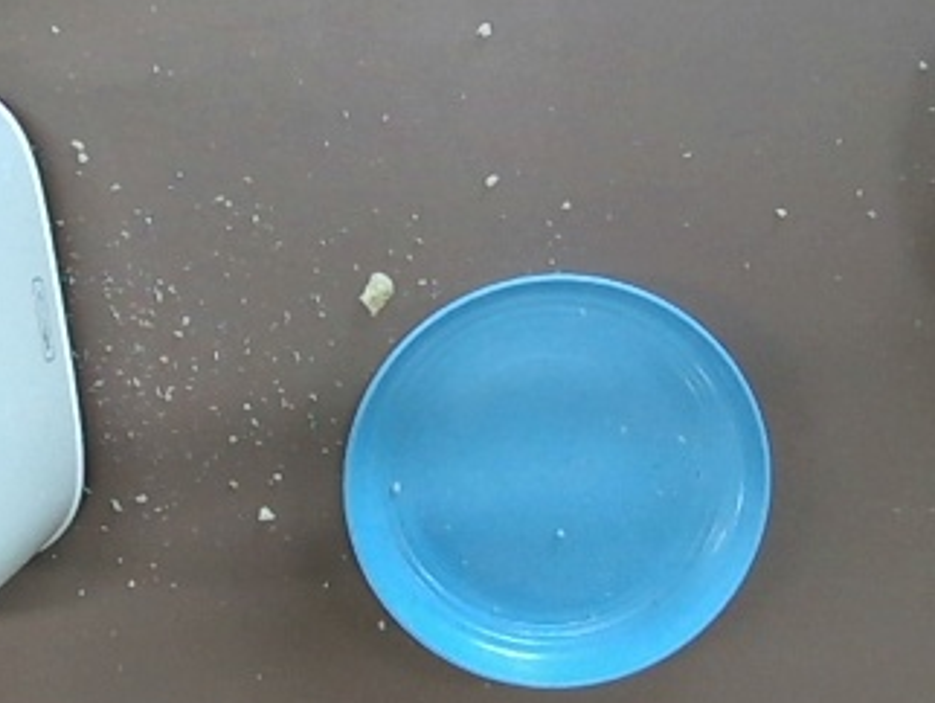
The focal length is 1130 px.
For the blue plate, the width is 19.8 cm.
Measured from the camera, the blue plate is 54.5 cm away.
